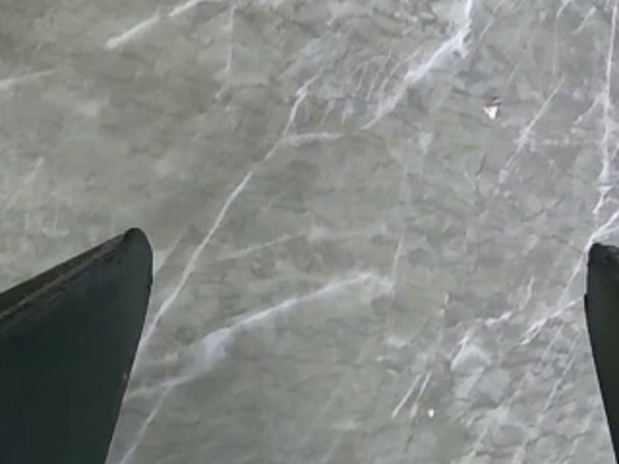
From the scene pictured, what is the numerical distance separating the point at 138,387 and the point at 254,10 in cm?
16.6

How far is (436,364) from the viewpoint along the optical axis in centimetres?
38.3

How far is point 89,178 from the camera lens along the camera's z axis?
305 millimetres

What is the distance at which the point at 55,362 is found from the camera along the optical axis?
117 mm

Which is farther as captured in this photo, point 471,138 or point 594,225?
point 594,225

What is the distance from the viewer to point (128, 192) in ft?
1.023

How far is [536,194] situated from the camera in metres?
0.409

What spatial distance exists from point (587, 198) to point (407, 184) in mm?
126

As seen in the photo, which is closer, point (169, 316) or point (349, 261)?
point (169, 316)

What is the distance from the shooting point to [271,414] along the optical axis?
1.130 feet

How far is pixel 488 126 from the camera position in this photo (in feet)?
1.286

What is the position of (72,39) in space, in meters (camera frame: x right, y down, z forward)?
(-0.091, -0.075, 0.299)

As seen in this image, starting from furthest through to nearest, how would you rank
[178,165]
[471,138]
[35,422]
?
[471,138], [178,165], [35,422]

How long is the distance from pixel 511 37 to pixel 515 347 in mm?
168

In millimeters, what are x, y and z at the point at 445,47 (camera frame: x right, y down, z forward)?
(70, -95, 378)

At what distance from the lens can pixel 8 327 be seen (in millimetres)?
104

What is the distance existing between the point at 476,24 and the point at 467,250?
119mm

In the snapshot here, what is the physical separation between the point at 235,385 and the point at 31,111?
139 mm

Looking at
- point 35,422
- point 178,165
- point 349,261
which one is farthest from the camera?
point 349,261

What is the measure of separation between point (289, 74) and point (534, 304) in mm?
187

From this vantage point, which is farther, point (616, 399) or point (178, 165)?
point (178, 165)

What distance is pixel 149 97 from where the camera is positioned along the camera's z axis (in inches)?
12.35

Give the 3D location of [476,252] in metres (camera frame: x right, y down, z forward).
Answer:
(0.088, 0.010, 0.392)
